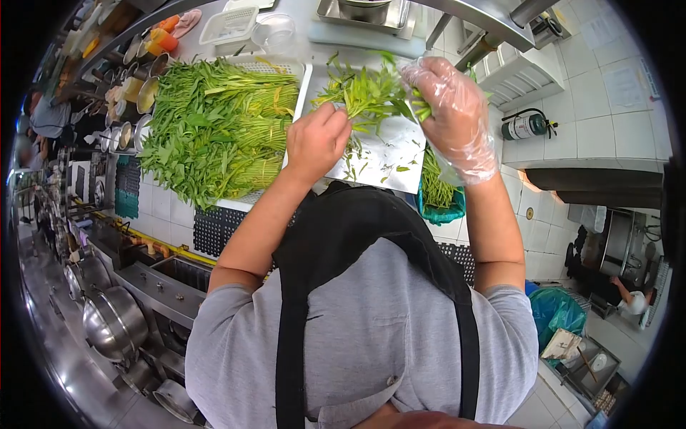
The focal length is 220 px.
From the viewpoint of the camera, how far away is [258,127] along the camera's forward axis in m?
0.53

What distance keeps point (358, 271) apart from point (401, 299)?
63 mm

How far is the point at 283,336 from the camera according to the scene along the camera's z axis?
18.4 cm

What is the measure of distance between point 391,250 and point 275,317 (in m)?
0.17

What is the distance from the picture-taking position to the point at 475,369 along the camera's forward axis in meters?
0.15

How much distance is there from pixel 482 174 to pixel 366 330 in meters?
0.23

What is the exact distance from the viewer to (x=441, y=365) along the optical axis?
6.32 inches

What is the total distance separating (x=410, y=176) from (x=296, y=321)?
53.9 centimetres

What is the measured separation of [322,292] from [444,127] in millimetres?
229

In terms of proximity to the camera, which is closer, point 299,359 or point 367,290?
point 299,359

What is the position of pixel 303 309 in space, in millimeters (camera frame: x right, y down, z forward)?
(-41, 101, 209)

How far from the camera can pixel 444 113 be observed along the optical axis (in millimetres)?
197

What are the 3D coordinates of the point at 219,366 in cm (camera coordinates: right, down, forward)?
(-12.0, 15.0, 14.7)

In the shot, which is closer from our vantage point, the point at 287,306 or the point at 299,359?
the point at 299,359

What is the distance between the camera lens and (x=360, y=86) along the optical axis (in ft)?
1.16

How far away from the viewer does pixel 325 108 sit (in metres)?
0.31

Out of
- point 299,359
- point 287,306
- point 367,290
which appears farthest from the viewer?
point 367,290

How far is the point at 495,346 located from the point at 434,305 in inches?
3.78

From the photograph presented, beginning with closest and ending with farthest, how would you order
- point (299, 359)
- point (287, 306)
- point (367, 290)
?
point (299, 359)
point (287, 306)
point (367, 290)

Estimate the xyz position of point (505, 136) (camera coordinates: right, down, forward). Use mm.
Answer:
(1245, -574, 1269)

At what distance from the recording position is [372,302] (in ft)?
0.73

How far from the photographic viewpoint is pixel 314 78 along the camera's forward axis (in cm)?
60.1
